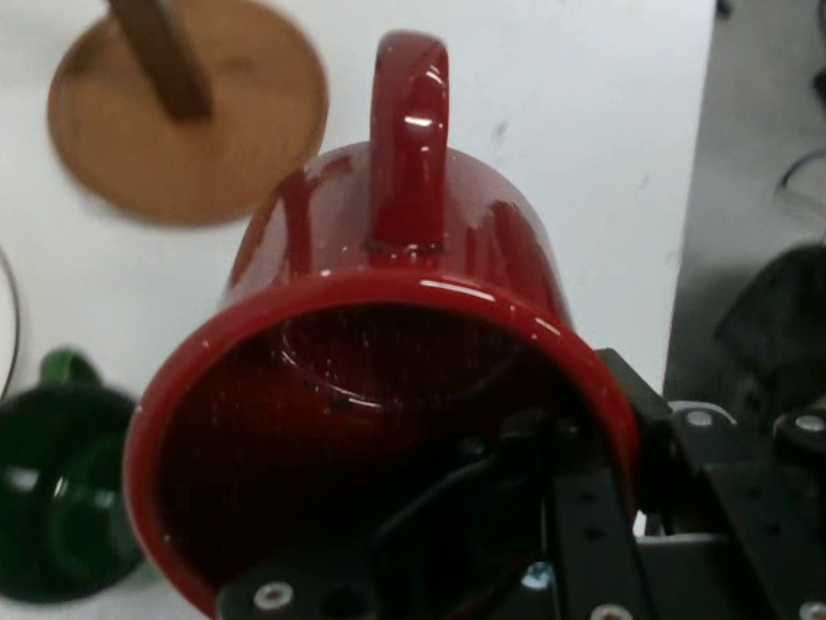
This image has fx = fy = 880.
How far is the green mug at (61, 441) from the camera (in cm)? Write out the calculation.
Real span ~ 10.5 cm
Edge pixels: (61, 351), (61, 601)
Apparent span = 601 - 351 = 250 px
Distance = focal length * real span / apparent span = 880 * 10.5 / 250 = 37.0 cm
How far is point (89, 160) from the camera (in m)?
0.454
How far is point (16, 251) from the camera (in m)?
0.454
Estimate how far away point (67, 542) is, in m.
0.405
